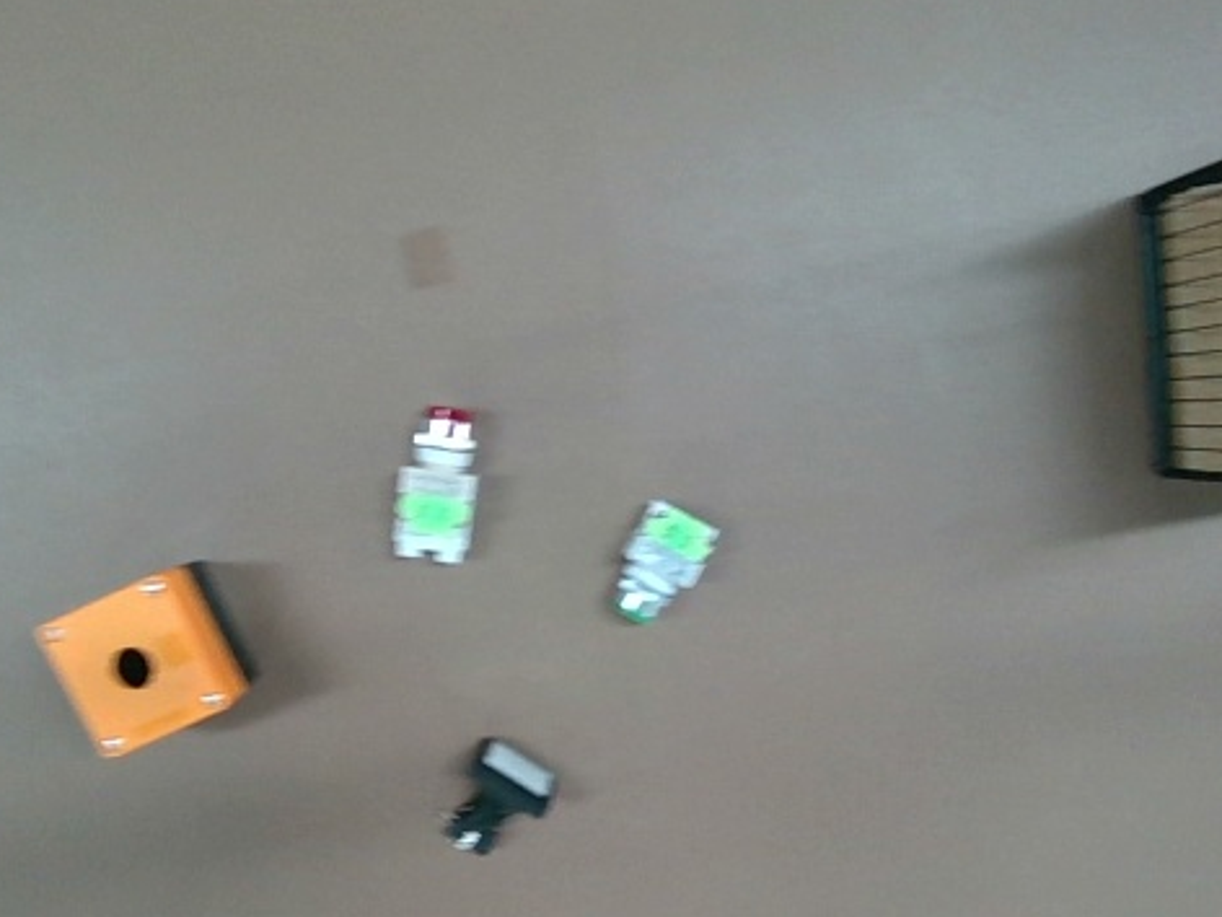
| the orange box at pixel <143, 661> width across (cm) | 8 |
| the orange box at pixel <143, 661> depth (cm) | 52 |
